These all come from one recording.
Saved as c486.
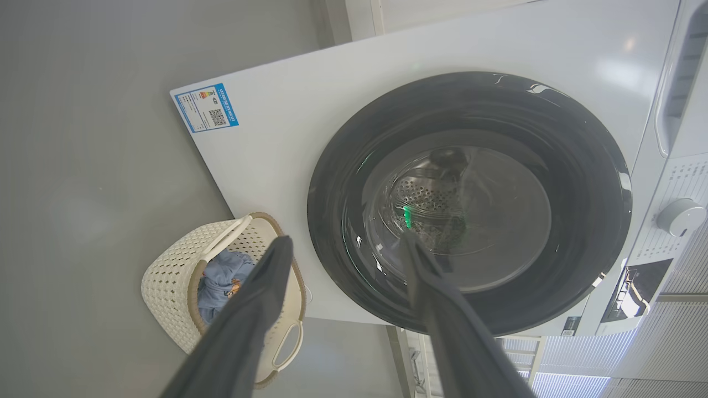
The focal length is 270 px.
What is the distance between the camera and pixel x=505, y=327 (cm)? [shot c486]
47.5 centimetres
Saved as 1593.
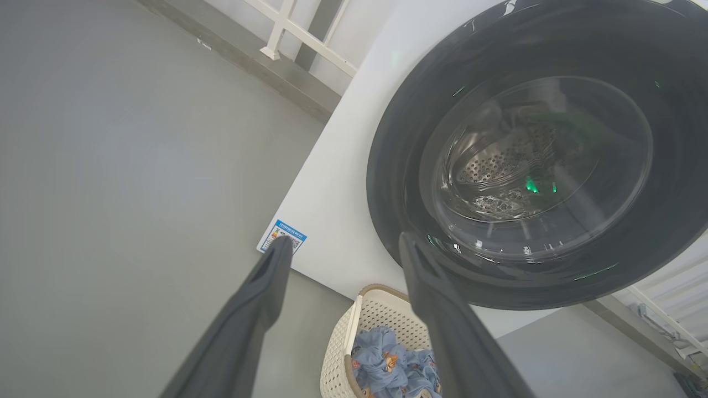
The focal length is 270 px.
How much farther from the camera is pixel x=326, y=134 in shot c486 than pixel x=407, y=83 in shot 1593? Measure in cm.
8.5 centimetres
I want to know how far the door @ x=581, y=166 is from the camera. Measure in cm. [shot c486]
33.6 centimetres
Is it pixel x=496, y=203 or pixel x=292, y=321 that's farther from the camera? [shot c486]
pixel x=292, y=321
